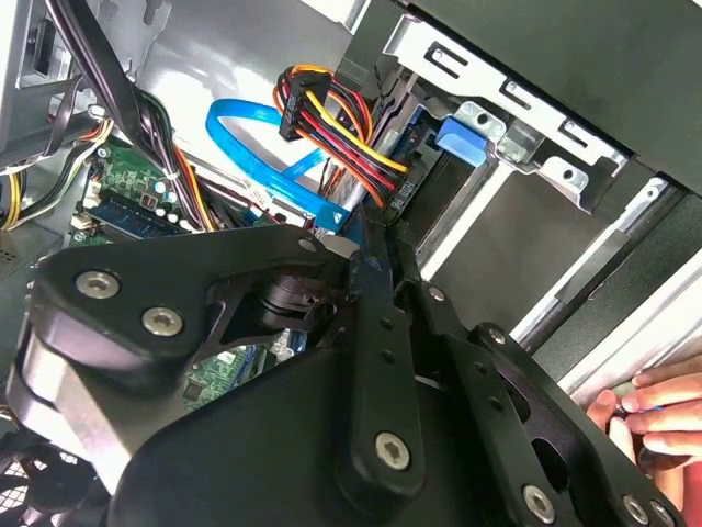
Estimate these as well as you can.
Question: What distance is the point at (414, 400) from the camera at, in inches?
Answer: 3.0 inches

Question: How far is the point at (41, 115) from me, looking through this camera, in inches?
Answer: 8.7 inches

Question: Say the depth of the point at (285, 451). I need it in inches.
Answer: 2.6 inches

